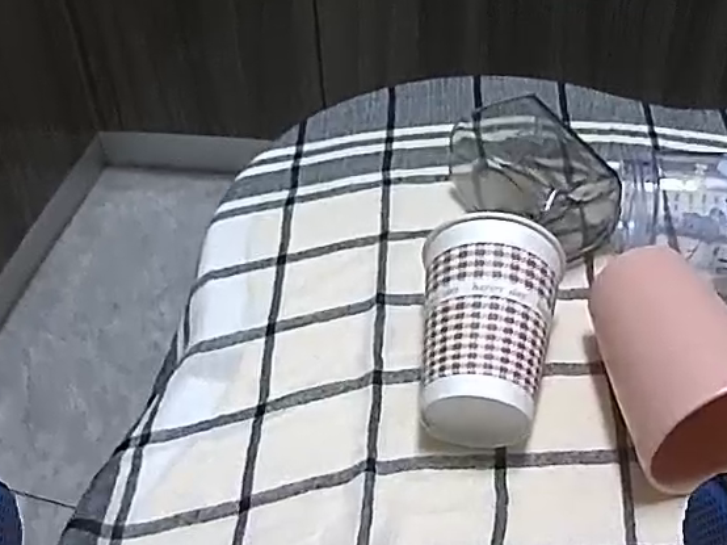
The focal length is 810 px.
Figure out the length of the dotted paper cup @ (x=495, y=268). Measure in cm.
roughly 11 cm

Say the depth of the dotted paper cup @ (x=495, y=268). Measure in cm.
roughly 36 cm

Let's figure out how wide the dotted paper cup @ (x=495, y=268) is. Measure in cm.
roughly 6 cm

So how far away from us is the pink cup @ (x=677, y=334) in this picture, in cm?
roughly 33 cm

